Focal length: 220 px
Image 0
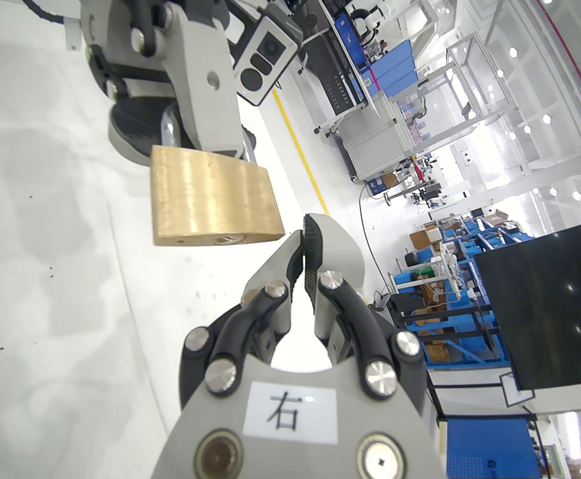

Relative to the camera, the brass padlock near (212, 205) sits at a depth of 0.07 metres.
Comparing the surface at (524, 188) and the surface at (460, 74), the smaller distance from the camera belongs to the surface at (460, 74).
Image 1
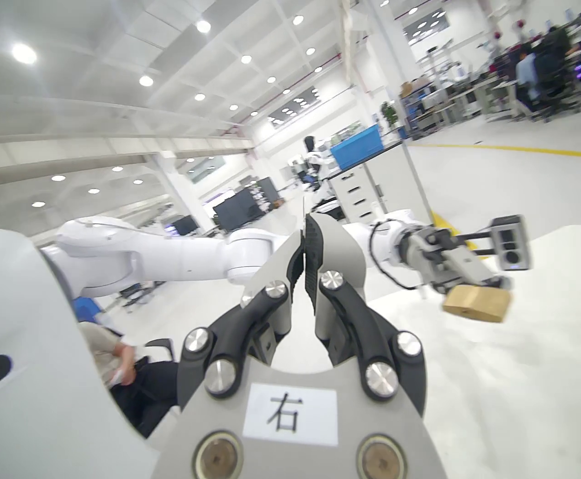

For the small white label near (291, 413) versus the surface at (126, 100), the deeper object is the surface at (126, 100).
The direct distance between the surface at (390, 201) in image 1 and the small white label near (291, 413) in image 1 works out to 2.23 metres.
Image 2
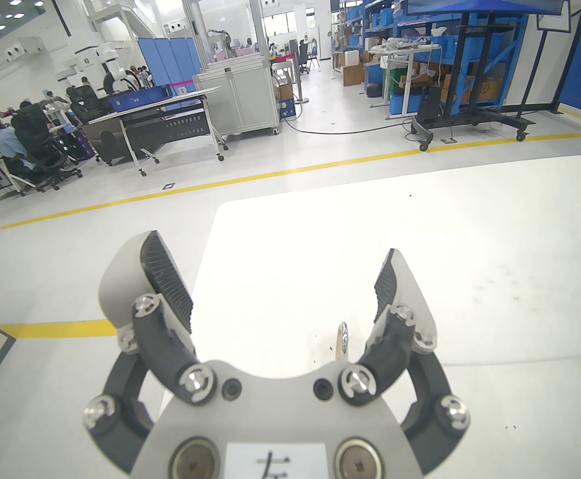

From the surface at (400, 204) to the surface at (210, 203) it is 1.82 metres.
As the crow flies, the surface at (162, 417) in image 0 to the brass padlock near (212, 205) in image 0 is 0.29 metres.
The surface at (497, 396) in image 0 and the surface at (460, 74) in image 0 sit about 3.82 metres from each other.
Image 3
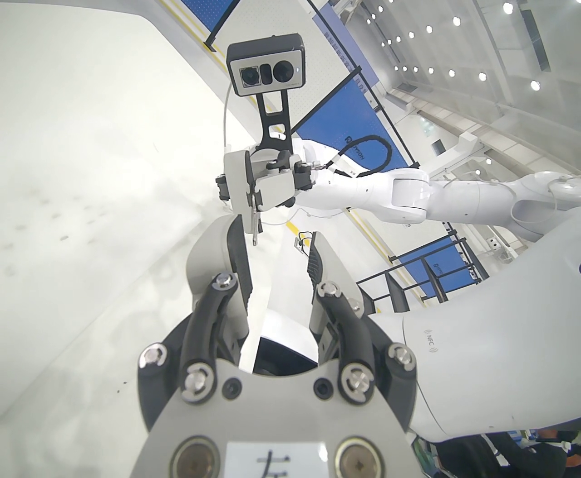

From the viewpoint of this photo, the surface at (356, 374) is 0.06 metres away.
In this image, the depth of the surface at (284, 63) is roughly 0.17 metres.
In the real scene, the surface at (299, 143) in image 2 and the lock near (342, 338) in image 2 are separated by 2.74 metres, point to point.
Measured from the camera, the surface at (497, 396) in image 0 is 2.25 metres away.
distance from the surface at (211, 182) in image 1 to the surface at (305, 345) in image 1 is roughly 5.48 metres
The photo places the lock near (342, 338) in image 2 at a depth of 0.26 metres.
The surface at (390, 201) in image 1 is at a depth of 2.02 metres.
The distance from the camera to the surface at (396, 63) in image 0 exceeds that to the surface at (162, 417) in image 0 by 3.60 metres.
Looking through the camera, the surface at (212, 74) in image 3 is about 2.23 metres away.
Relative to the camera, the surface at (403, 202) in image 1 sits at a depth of 2.00 metres.
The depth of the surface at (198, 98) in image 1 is 4.49 metres.
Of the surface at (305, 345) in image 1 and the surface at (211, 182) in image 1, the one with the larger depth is the surface at (211, 182) in image 1.
